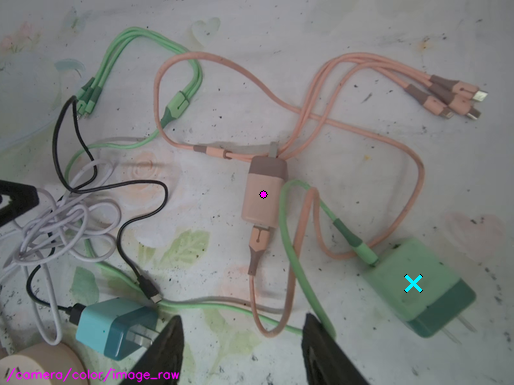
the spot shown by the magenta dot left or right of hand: Right.
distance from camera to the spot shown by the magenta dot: 15cm.
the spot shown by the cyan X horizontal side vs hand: Right.
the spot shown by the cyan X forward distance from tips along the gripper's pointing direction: 4cm.
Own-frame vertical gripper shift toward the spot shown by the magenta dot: Up.
